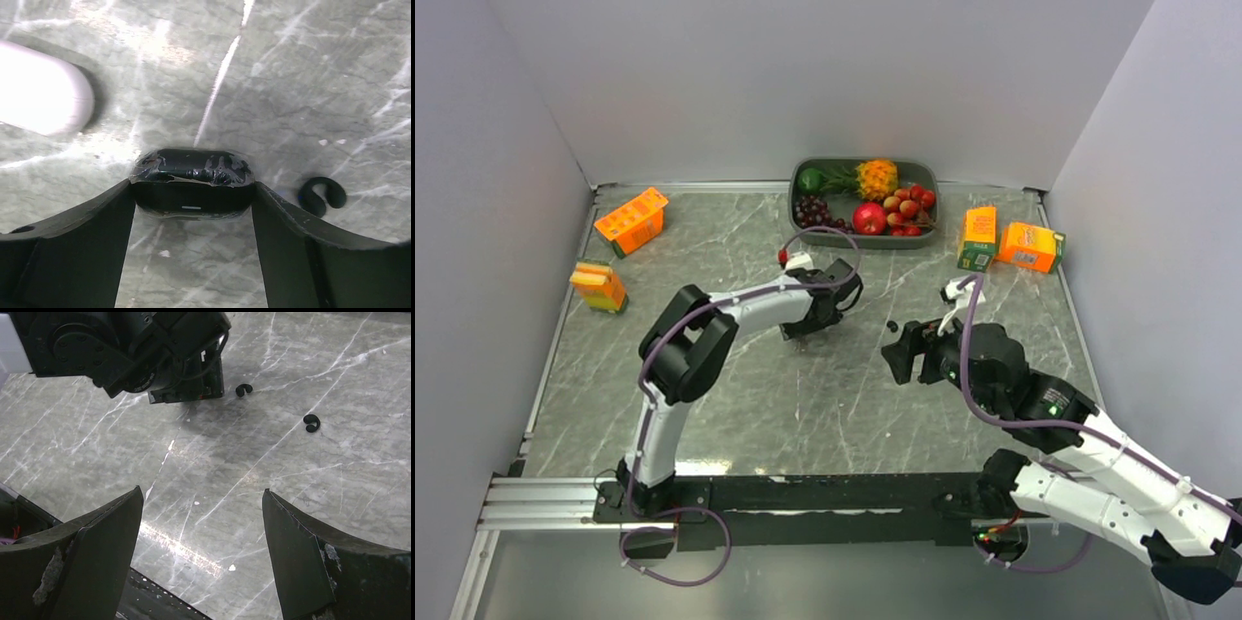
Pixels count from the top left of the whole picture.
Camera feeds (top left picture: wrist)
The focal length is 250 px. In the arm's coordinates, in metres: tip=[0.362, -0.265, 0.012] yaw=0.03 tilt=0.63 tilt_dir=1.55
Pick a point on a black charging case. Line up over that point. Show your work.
Black charging case: at (191, 174)
Going straight down, the gripper lands at: (194, 185)
Error right in the picture ≈ -0.001 m
Error up in the picture ≈ 0.014 m
Picture right, in the arm's axes = (cos(yaw), sin(yaw)) = (cos(0.03), sin(0.03)) = (1.000, 0.030)
Picture up, in the arm's axes = (-sin(yaw), cos(yaw)) = (-0.030, 1.000)
Move = error right × picture right + error up × picture up = -0.001 × (1.000, 0.030) + 0.014 × (-0.030, 1.000) = (-0.001, 0.014) m
Target = tip + move = (0.362, -0.265) + (-0.001, 0.014) = (0.361, -0.251) m
Length of the move = √((-0.001)² + 0.014²) = 0.014 m
Lined up already (within 0.02 m)? 0.014 < 0.02, so yes
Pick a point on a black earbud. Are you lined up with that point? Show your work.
Black earbud: at (323, 196)
Going straight down, the gripper lands at: (194, 185)
Error right in the picture ≈ 0.077 m
Error up in the picture ≈ -0.005 m
Picture right, in the arm's axes = (cos(yaw), sin(yaw)) = (cos(0.03), sin(0.03)) = (1.000, 0.030)
Picture up, in the arm's axes = (-sin(yaw), cos(yaw)) = (-0.030, 1.000)
Move = error right × picture right + error up × picture up = 0.077 × (1.000, 0.030) + (-0.005) × (-0.030, 1.000) = (0.077, -0.003) m
Target = tip + move = (0.362, -0.265) + (0.077, -0.003) = (0.439, -0.268) m
Length of the move = √(0.077² + (-0.003)²) = 0.077 m
Lined up (within 0.02 m)? 0.077 ≥ 0.02, so no
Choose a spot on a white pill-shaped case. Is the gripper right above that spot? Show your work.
White pill-shaped case: at (40, 89)
Going straight down, the gripper lands at: (194, 185)
Error right in the picture ≈ -0.072 m
Error up in the picture ≈ 0.054 m
Picture right, in the arm's axes = (cos(yaw), sin(yaw)) = (cos(0.03), sin(0.03)) = (1.000, 0.030)
Picture up, in the arm's axes = (-sin(yaw), cos(yaw)) = (-0.030, 1.000)
Move = error right × picture right + error up × picture up = -0.072 × (1.000, 0.030) + 0.054 × (-0.030, 1.000) = (-0.074, 0.052) m
Target = tip + move = (0.362, -0.265) + (-0.074, 0.052) = (0.288, -0.213) m
Length of the move = √((-0.074)² + 0.052²) = 0.090 m
Lined up (within 0.02 m)? 0.090 ≥ 0.02, so no
